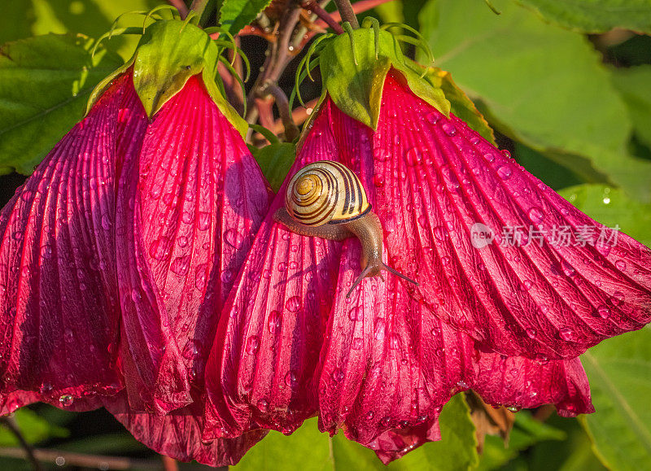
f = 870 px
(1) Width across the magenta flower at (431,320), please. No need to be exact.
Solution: approximately 11 cm
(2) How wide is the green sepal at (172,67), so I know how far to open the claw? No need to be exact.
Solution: approximately 2 cm
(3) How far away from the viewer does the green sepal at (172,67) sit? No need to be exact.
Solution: approximately 23 cm
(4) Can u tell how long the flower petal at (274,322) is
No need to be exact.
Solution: approximately 8 cm
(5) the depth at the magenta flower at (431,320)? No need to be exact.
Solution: approximately 21 cm
